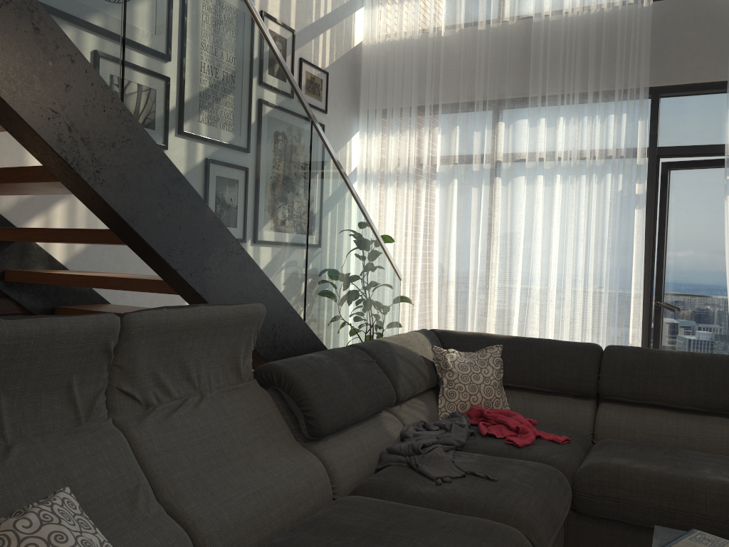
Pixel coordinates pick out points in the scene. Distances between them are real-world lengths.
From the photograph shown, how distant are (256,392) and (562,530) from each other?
1.26 metres

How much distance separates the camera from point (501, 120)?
199 inches

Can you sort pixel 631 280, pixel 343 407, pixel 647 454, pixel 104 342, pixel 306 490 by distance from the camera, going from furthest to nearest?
pixel 631 280 > pixel 647 454 > pixel 343 407 > pixel 306 490 > pixel 104 342

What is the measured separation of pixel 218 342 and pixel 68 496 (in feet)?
2.43

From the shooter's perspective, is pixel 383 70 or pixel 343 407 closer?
pixel 343 407

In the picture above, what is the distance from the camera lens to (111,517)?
147 cm

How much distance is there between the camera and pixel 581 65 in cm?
467

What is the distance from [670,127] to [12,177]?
14.4 feet

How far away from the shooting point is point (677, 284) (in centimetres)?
479

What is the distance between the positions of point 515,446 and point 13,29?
223 centimetres

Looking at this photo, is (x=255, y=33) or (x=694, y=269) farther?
(x=694, y=269)

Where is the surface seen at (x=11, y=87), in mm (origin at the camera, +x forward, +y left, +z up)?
(1515, 848, 445)

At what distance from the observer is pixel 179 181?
2025 mm

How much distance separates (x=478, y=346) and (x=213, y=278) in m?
1.70

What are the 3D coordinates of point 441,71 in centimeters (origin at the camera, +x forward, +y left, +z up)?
(510, -62, 163)

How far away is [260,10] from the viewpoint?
4.30 meters

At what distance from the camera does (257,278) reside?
2.42 m

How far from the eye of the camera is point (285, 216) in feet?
8.67

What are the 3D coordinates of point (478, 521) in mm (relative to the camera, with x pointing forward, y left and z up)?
(1806, -325, -708)

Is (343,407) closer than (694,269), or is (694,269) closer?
(343,407)

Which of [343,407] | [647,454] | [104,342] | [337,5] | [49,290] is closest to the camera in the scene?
[104,342]

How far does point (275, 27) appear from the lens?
4435mm

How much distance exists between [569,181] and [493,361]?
7.18ft
